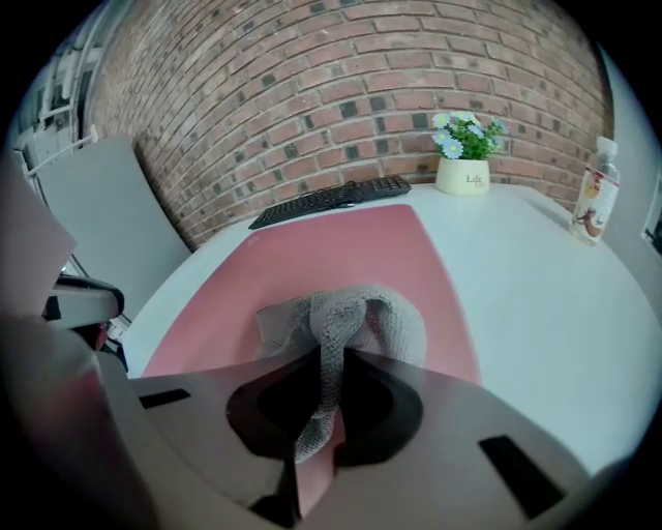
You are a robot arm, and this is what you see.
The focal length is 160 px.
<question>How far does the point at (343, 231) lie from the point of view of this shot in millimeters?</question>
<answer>about 257 mm</answer>
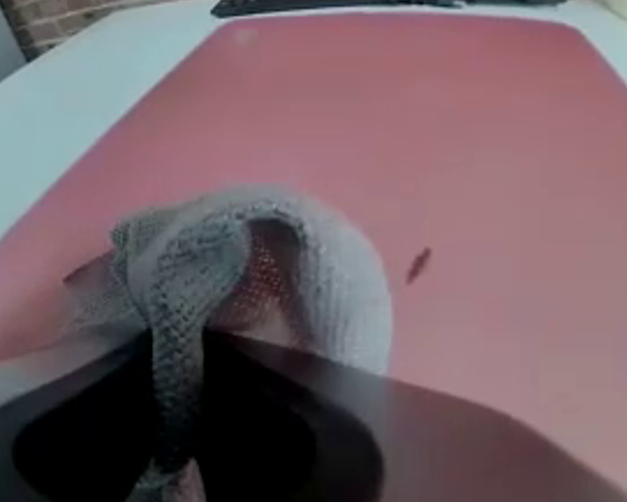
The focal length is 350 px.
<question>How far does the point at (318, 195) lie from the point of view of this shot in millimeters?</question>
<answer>about 184 mm</answer>
